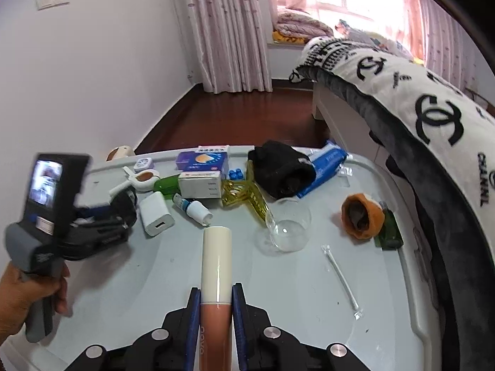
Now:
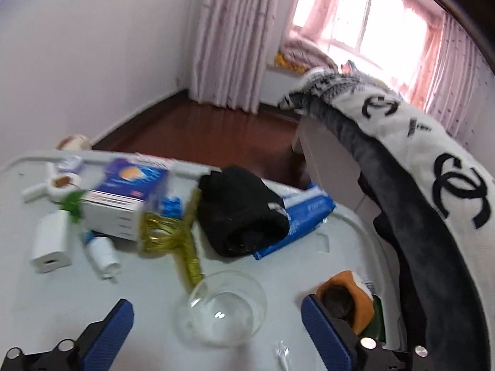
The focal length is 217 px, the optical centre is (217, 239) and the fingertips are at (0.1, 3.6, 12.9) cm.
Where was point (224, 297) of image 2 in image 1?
[284, 222]
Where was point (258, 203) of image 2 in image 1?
[291, 160]
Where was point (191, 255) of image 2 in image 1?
[258, 200]
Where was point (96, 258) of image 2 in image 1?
[196, 213]
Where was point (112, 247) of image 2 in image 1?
[203, 206]
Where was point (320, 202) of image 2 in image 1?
[334, 153]
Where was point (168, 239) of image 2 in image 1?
[240, 194]
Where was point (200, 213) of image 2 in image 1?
[255, 175]
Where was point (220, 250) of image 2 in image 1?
[275, 194]
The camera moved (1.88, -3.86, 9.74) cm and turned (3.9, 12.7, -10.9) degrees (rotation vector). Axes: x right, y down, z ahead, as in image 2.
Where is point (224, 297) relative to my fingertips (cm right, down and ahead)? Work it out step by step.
Same point in image 1: (284, 222)
Lens distortion: small
Without the rotation = (284, 222) rotated by (-3.9, -12.7, 10.9) degrees = (235, 245)
Shift in y = 245 - 297 = -52 px
Pixels from centre = 245 - 239 = 6 px
Depth = (focal length * move down - pixels from centre * move ahead) / shift = (217 * (-3.86) - 6 * 9.74) / (-52) = (-837.62 - 58.44) / (-52) = -896.06 / (-52) = 17.2 cm
Right of the camera = (x - centre x) * depth / focal length = (224 - 217) * 17.2 / 217 = 0.6 cm
Down from the camera = (y - centre y) * depth / focal length = (297 - 239) * 17.2 / 217 = 4.6 cm
Offset = (right, down, depth) - fingertips = (0.6, 4.6, 17.2) - (0.1, 3.6, 12.9) = (0.5, 1.0, 4.3) cm
Is that point where the fingertips would close? no
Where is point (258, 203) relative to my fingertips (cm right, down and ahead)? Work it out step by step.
Same point in image 1: (291, 160)
Lens distortion: too large to triangulate
Estimated depth: about 18.1 cm
Right of the camera = (x - centre x) * depth / focal length = (258 - 217) * 18.1 / 217 = 3.4 cm
Down from the camera = (y - centre y) * depth / focal length = (203 - 239) * 18.1 / 217 = -3.0 cm
Offset = (right, down, depth) - fingertips = (3.4, -3.0, 18.1) - (0.1, 3.6, 12.9) = (3.3, -6.6, 5.2) cm
Is that point where the fingertips would close? no
